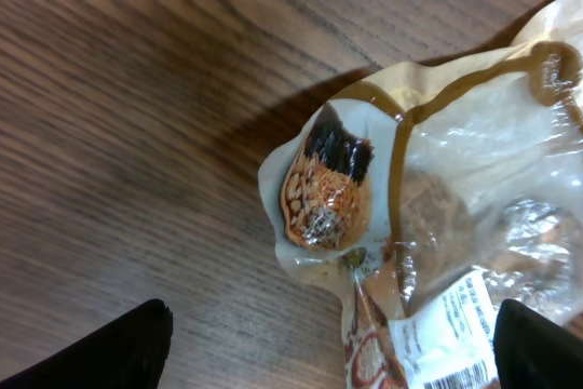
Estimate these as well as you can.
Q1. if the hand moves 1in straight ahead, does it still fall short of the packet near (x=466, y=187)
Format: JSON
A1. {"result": true}

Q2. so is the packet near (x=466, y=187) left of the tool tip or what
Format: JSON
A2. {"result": false}

